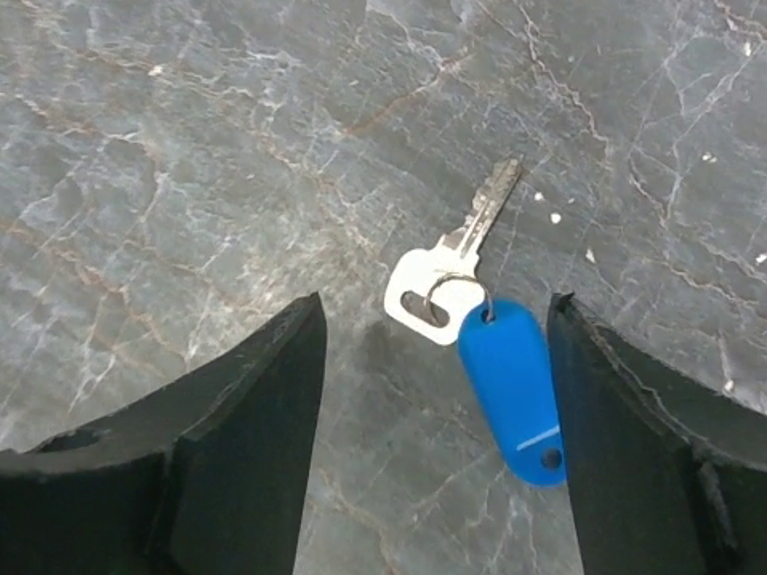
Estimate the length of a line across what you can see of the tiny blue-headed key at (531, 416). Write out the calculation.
Physical size ≈ 4.9 cm
Edges: (483, 303), (559, 483)
Size in pixels = √((559 - 483)² + (483 - 303)²) = 195 px
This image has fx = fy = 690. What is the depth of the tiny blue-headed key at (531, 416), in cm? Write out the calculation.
Depth = focal length × physical size / size in pixels = 690 × 4.9 / 195 = 17.3 cm
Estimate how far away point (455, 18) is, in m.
0.20
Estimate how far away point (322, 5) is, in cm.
20.0
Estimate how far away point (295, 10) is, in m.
0.20
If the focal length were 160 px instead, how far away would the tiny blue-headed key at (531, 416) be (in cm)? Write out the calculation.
Depth = focal length × physical size / size in pixels = 160 × 4.9 / 195 = 4.0 cm
